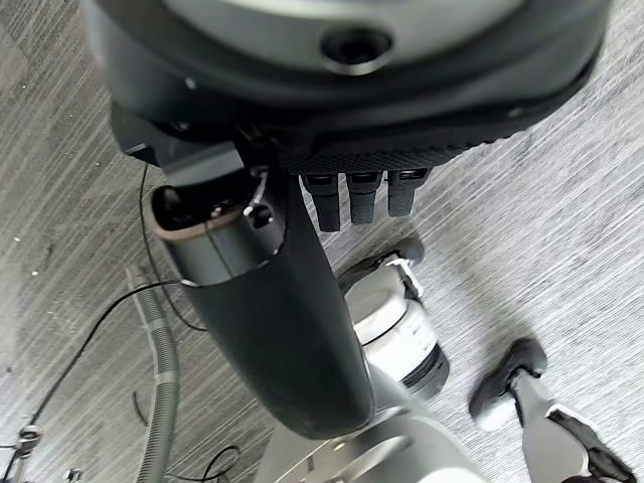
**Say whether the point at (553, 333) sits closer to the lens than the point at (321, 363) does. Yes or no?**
no

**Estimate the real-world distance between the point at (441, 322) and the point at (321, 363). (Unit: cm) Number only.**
57.4

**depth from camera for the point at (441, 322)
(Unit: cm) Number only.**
58.9

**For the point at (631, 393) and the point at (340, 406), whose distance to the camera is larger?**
point at (631, 393)

